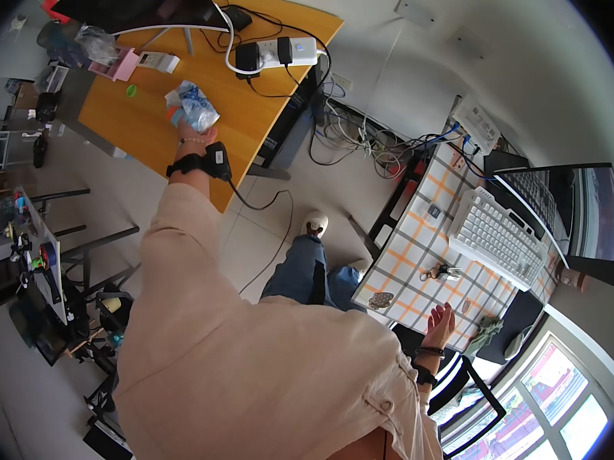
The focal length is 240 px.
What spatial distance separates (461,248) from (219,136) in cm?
61.8

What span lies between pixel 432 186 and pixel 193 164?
0.483 meters

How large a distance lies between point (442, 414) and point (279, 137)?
214.8 cm

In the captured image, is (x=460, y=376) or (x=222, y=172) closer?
(x=222, y=172)

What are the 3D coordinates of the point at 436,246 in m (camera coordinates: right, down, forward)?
(0.309, 0.036, 0.498)

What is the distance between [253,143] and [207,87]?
0.652 ft

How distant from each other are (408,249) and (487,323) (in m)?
0.368

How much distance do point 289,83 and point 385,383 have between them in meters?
0.556

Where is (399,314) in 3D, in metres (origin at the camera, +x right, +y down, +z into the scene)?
(0.238, 0.212, 0.536)

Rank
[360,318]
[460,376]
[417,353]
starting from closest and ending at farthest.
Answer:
[360,318], [417,353], [460,376]

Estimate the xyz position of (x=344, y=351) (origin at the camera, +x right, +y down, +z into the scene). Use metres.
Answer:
(0.041, 0.127, 0.222)

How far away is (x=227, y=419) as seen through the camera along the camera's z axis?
0.117 m

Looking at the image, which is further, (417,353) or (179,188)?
(417,353)

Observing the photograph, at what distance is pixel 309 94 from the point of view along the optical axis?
0.607m

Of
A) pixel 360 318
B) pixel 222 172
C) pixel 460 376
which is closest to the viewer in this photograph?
pixel 360 318

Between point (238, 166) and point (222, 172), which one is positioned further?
point (238, 166)

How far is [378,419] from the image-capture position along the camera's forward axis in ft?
0.519

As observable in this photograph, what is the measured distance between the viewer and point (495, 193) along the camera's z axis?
42.9 centimetres

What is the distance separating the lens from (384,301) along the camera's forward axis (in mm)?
533

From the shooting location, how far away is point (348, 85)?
781 millimetres

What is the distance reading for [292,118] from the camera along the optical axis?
65.9cm

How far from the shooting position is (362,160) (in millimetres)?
1100

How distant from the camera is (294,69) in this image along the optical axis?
16.56 inches
